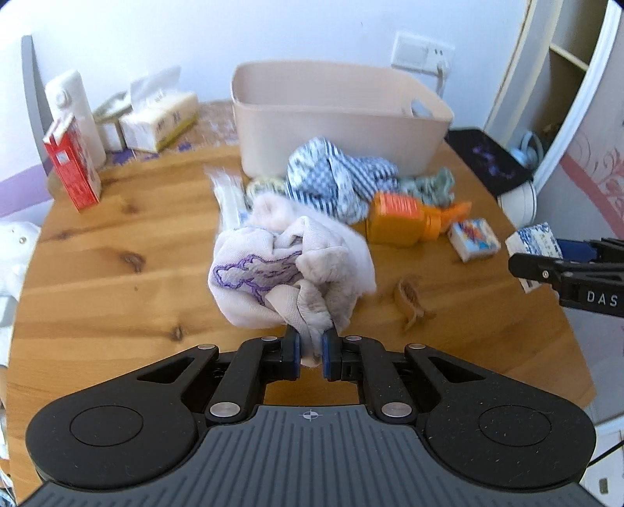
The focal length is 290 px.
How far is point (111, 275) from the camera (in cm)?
27.3
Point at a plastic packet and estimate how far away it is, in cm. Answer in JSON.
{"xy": [228, 190], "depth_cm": 33.1}
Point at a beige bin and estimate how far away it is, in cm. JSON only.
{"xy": [362, 125], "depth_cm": 30.3}
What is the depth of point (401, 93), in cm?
43.8
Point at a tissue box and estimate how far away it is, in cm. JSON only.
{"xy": [148, 129], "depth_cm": 37.0}
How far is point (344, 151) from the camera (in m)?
0.333
